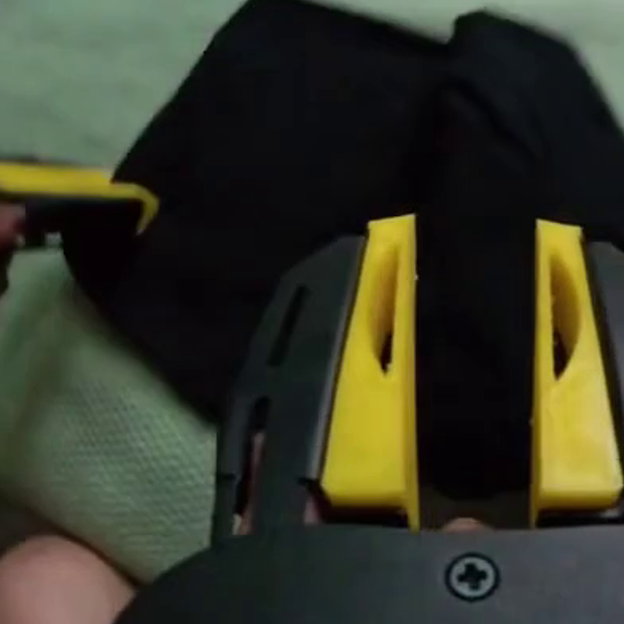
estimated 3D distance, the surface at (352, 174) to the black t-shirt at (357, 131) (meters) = 0.041
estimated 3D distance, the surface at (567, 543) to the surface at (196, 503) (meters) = 0.256
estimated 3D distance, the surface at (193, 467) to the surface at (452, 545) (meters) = 0.250
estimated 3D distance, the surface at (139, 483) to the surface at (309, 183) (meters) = 0.234
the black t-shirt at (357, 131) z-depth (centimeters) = 33.9
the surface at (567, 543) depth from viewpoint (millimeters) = 46
